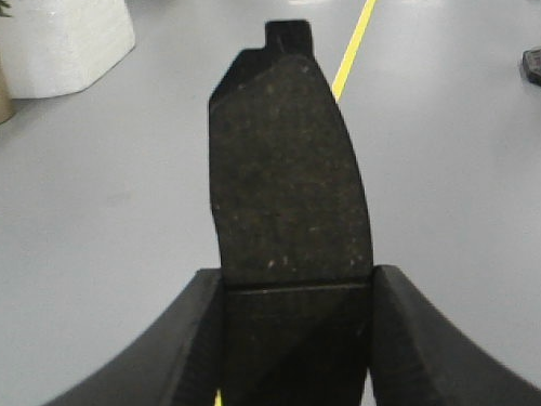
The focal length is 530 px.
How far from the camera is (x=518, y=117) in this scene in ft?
7.032

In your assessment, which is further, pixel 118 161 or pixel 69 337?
pixel 118 161

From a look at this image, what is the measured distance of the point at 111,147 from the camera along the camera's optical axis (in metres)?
2.172

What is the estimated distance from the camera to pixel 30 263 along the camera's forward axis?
166.6 cm

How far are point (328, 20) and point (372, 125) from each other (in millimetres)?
1279

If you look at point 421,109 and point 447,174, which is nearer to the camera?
point 447,174

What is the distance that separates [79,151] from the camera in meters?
2.170

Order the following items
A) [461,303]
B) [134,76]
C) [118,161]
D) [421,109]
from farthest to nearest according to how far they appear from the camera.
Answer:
[134,76] > [421,109] > [118,161] > [461,303]

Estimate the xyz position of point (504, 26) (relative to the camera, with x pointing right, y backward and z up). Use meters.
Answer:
(1.319, -2.919, 0.995)

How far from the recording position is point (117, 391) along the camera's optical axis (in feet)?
0.262

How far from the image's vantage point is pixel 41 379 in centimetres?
133.9

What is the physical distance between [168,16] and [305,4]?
0.888 m

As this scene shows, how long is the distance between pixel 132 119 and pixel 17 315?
1076 millimetres

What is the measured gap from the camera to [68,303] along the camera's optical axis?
1.526m

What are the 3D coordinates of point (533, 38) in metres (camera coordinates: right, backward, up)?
(1.405, -2.761, 0.878)

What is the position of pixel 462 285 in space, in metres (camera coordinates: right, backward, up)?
(0.528, -1.465, -0.226)

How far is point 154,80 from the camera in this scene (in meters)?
2.647

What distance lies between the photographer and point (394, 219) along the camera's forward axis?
170.1cm

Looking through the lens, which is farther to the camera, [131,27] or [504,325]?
[131,27]

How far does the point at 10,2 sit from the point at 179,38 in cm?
100.9

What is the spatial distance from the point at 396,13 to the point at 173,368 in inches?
134.66

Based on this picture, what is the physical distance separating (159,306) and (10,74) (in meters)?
1.579

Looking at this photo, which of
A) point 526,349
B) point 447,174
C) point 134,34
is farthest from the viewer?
point 134,34
